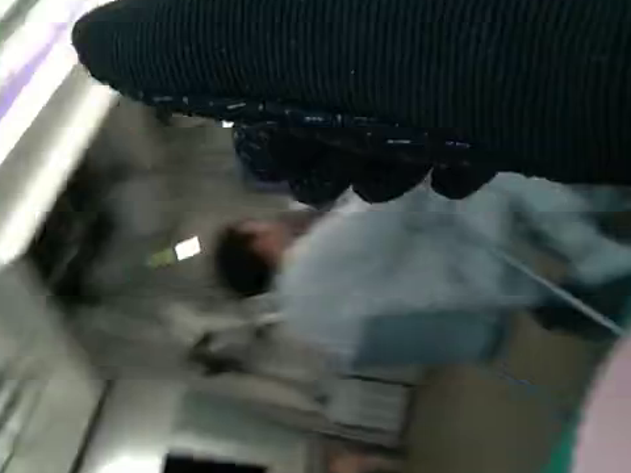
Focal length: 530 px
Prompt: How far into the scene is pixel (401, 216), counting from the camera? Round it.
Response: 52 in

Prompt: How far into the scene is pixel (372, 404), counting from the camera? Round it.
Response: 142 in

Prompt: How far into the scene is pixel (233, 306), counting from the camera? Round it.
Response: 175 in

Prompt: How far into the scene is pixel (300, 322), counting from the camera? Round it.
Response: 53 in

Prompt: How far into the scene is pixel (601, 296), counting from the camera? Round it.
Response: 53 in

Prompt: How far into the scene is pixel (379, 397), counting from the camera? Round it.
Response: 142 in

